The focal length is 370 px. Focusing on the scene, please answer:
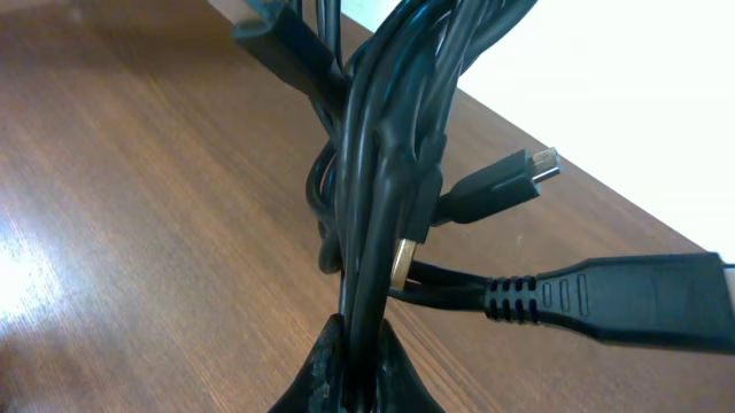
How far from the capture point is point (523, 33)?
551 millimetres

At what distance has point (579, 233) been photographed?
52.3 cm

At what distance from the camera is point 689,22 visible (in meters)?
0.415

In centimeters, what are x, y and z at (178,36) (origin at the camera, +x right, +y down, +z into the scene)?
(-34.6, -31.4, 68.8)

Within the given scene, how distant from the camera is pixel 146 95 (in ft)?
1.928

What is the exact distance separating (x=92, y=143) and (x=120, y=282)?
0.233m

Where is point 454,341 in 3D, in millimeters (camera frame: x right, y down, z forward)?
(100, 153, 415)

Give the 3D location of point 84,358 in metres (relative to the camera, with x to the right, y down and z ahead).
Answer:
(-0.277, 0.152, 0.364)

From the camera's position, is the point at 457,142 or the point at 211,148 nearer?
the point at 211,148

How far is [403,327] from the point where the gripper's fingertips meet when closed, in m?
0.342

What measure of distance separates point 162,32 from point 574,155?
76.0 cm

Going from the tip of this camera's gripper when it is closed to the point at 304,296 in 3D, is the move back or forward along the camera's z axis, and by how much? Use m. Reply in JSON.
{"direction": "forward", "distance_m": 0.332}

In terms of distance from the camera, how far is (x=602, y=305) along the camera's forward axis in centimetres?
8.8

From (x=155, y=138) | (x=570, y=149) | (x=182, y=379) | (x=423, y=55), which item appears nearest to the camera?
(x=423, y=55)

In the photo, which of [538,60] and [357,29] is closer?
[538,60]

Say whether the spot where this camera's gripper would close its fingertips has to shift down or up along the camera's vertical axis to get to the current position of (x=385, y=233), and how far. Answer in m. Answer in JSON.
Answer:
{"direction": "up", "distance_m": 0.028}

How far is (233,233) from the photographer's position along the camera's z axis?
46.3cm

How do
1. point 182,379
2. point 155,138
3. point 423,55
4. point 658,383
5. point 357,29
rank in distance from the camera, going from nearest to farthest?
point 423,55 → point 182,379 → point 658,383 → point 155,138 → point 357,29

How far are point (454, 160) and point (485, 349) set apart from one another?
0.284 m

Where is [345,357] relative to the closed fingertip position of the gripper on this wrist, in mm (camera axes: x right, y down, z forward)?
(-4, -4, -20)

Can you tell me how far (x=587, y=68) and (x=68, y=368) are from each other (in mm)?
708

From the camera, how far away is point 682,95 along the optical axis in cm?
45.4

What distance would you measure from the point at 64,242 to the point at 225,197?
185 mm

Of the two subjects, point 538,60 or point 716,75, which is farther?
point 538,60

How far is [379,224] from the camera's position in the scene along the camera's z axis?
8.3 cm

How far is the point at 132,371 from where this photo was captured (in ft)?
1.189

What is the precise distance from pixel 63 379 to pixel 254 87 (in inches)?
18.42
